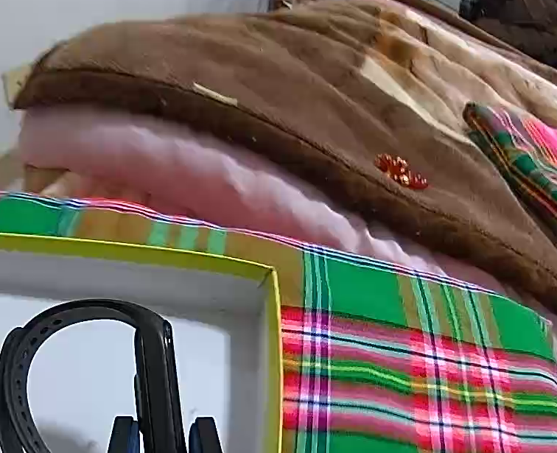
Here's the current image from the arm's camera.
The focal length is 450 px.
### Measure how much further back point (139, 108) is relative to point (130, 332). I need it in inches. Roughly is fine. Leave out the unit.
7

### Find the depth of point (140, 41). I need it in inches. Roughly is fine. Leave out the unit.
16

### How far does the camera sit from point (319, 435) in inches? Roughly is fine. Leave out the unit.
7

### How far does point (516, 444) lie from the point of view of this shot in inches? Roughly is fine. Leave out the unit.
7

